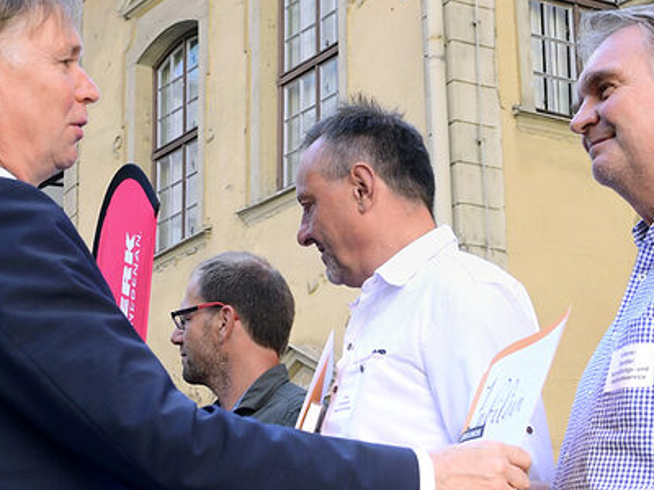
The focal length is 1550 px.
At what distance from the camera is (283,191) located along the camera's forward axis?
45.5 feet

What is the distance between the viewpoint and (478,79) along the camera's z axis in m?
12.3

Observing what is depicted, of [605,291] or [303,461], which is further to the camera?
[605,291]

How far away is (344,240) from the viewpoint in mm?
3943

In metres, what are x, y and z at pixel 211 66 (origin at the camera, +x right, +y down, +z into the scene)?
(-1.16, -1.80, 15.64)

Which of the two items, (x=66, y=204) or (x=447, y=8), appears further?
(x=66, y=204)

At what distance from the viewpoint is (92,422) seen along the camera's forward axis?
2209 mm

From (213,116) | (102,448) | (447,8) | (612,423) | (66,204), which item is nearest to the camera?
(102,448)

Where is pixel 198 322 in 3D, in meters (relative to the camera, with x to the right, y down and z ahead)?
(-0.42, 0.25, 5.07)

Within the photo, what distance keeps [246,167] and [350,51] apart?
1821 millimetres

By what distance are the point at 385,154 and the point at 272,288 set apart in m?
1.29

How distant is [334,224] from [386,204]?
15 centimetres

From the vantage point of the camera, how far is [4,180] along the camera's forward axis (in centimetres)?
233

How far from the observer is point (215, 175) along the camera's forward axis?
50.0 ft

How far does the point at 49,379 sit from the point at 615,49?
1360mm

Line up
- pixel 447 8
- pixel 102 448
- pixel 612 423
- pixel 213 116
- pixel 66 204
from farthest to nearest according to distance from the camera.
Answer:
pixel 66 204 → pixel 213 116 → pixel 447 8 → pixel 612 423 → pixel 102 448

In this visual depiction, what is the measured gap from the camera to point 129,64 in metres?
17.1

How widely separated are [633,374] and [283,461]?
0.67 metres

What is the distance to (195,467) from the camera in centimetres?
224

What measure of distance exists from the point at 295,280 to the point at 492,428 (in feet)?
36.4

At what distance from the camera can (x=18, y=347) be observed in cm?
221

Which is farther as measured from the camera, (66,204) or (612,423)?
(66,204)

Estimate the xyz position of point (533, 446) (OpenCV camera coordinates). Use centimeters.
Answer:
(43, 42, 323)
